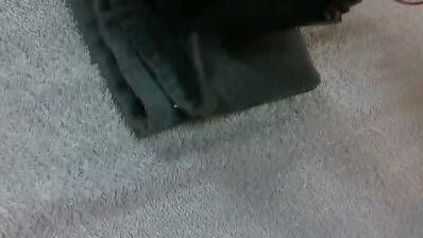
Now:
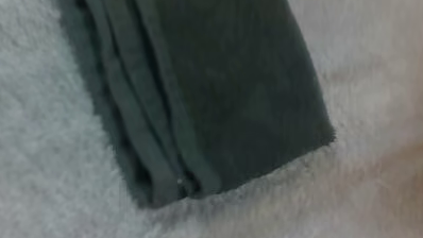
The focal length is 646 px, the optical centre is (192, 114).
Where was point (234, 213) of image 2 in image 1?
[226, 149]
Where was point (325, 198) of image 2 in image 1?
[317, 140]
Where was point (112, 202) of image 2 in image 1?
[111, 135]
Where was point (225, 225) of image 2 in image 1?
[219, 159]
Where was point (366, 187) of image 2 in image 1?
[359, 132]
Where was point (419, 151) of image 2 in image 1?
[413, 101]
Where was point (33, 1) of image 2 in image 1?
out of view
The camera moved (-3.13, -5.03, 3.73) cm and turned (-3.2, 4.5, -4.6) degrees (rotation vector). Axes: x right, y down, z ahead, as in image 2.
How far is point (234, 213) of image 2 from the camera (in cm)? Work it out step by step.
In image 1: (226, 149)
Lens distortion: small
Corrected for the turn = (226, 149) rotated by (3.2, -4.5, 4.6) degrees = (174, 113)
Shift in y = 113 - 213 = -100 px
Pixels from centre = 113 - 114 = -1 px
Depth = (focal length × move down - pixels from centre × move ahead) / shift = (646 × (-5.03) - (-1) × 3.73) / (-100) = (-3249.38 - (-3.73)) / (-100) = -3245.65 / (-100) = 32.5 cm
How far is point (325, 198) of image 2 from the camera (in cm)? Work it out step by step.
In image 1: (317, 140)
Lens distortion: small
Corrected for the turn = (317, 140) rotated by (3.2, -4.5, 4.6) degrees = (264, 112)
Shift in y = 112 - 198 = -86 px
Pixels from centre = 112 - 114 = -2 px
Depth = (focal length × move down - pixels from centre × move ahead) / shift = (646 × (-5.03) - (-2) × 3.73) / (-86) = (-3249.38 - (-7.46)) / (-86) = -3241.92 / (-86) = 37.7 cm
